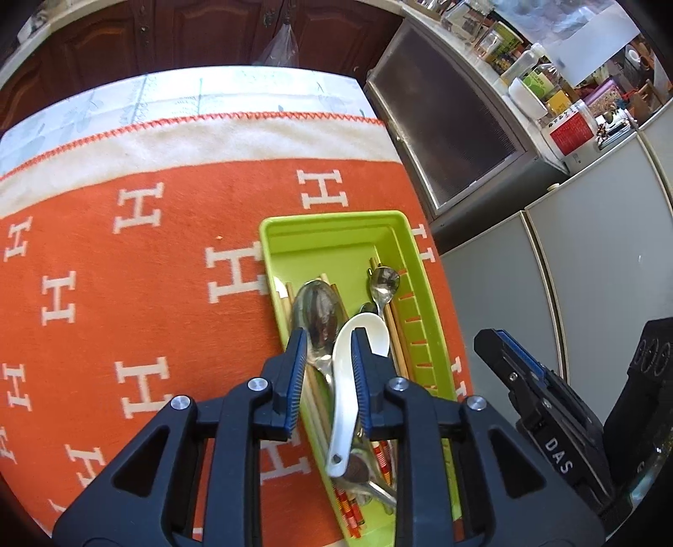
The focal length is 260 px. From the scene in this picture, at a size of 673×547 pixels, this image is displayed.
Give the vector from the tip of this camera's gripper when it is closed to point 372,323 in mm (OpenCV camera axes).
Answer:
(32, 8, 54)

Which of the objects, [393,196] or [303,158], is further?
[393,196]

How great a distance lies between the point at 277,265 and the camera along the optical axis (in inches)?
7.89

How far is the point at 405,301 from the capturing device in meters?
0.212

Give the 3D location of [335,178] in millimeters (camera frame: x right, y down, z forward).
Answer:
(6, -86, 251)

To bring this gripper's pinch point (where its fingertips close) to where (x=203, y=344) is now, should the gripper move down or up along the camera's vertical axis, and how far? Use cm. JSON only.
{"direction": "down", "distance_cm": 2.3}

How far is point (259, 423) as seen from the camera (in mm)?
65

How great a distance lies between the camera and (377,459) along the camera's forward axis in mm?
166

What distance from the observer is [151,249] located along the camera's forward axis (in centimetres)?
17.0

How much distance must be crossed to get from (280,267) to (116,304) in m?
0.139

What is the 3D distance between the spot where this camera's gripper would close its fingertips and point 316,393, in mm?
76

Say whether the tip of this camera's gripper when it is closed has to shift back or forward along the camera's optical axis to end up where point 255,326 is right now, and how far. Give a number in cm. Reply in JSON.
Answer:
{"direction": "forward", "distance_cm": 5.1}

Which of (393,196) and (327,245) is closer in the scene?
(327,245)

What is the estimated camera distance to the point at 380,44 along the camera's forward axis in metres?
0.638

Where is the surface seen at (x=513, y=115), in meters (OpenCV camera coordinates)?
(0.361, -0.291, 0.347)

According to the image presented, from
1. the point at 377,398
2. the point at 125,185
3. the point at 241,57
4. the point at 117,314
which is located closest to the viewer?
the point at 377,398

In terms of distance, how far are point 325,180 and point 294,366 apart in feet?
0.646

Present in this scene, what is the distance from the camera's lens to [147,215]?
175 mm

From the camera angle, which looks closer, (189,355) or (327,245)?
(189,355)

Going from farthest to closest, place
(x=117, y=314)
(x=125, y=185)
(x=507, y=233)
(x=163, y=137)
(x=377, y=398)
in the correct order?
1. (x=507, y=233)
2. (x=163, y=137)
3. (x=125, y=185)
4. (x=117, y=314)
5. (x=377, y=398)

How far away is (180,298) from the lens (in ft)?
0.551

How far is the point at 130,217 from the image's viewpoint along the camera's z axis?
0.555 feet

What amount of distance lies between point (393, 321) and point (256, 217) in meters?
0.145

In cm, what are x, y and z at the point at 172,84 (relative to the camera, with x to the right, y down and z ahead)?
(-20.5, -23.5, 23.0)

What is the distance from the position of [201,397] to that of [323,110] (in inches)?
13.04

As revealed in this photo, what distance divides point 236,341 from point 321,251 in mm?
100

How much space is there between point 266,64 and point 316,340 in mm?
818
